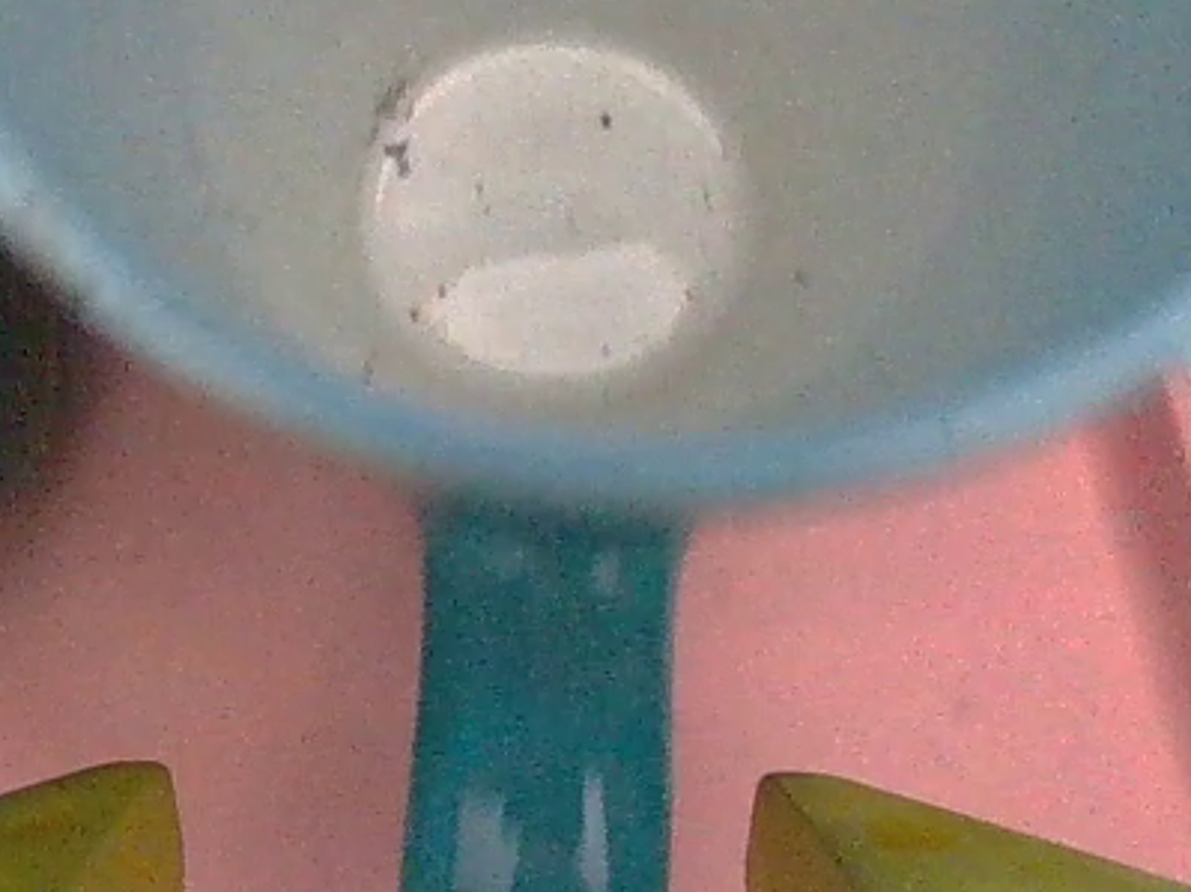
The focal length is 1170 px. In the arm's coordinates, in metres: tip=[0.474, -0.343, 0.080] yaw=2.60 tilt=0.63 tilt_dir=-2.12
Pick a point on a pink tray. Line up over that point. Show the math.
Pink tray: pixel (923, 648)
Spot straight below the gripper: (460, 833)
Error right in the image ≈ 0.059 m
Error up in the image ≈ 0.012 m
Image right, in the arm's axes = (cos(yaw), sin(yaw)) = (cos(2.60), sin(2.60)) = (-0.857, 0.516)
Image up, in the arm's axes = (-sin(yaw), cos(yaw)) = (-0.516, -0.857)
Move = error right · image right + error up · image up = 0.059 · (-0.857, 0.516) + 0.012 · (-0.516, -0.857) = (-0.057, 0.020) m
Target = tip + move = (0.474, -0.343) + (-0.057, 0.020) = (0.417, -0.323) m
Length of the move = √((-0.057)² + 0.020²) = 0.060 m
Already lined up (within 0.02 m)? 0.060 ≥ 0.02, so no
